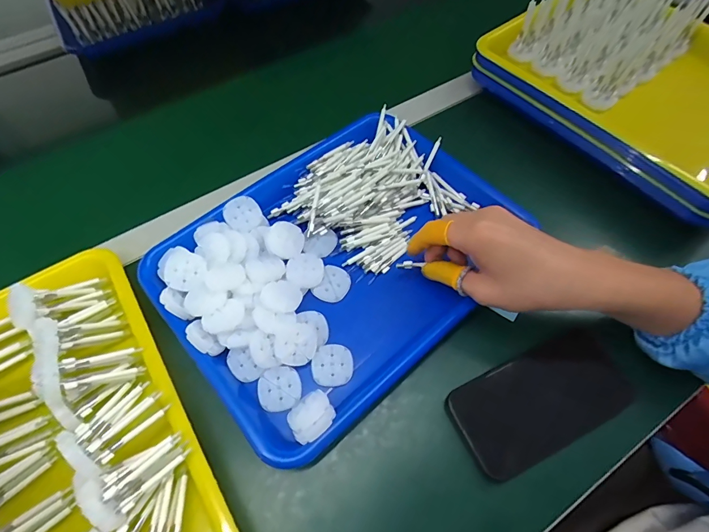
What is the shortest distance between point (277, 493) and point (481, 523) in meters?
0.154

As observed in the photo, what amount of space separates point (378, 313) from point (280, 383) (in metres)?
0.106

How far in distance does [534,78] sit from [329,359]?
0.360 metres

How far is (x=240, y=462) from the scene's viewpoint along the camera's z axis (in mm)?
320

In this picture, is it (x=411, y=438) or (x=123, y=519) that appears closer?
(x=123, y=519)

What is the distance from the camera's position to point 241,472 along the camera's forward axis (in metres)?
0.311

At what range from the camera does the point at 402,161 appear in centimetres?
44.4

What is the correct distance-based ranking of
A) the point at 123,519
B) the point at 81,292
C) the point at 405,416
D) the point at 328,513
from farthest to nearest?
the point at 81,292 > the point at 405,416 > the point at 328,513 > the point at 123,519

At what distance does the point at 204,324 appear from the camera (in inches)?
13.29

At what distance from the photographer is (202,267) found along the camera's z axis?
367 mm

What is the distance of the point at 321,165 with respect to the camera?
1.439 feet

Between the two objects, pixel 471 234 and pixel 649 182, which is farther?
pixel 649 182

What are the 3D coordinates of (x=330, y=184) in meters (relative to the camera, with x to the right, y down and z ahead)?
(-0.025, -0.086, 0.419)

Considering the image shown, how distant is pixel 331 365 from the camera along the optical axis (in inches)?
13.45

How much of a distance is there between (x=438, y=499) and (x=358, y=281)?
19.4 cm

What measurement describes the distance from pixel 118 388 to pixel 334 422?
0.615 feet

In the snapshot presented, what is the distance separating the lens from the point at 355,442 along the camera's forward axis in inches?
12.66

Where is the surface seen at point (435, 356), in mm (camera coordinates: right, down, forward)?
(71, 79, 345)

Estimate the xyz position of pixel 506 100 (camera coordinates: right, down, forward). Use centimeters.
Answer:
(17.8, -19.4, 46.4)

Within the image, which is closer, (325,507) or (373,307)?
(325,507)

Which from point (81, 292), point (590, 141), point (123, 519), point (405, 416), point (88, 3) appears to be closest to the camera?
point (123, 519)

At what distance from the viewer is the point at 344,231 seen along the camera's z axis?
1.335 ft

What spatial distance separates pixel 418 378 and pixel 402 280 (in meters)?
0.091
